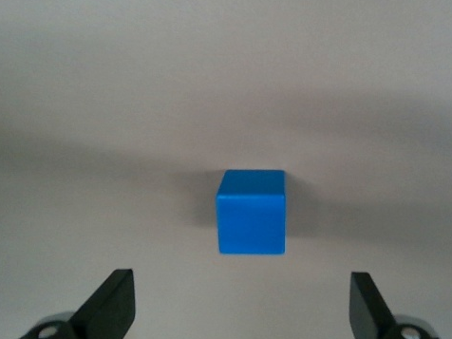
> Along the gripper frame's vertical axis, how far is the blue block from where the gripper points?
up: 0.4 inches
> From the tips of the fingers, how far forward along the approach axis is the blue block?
3.9 inches
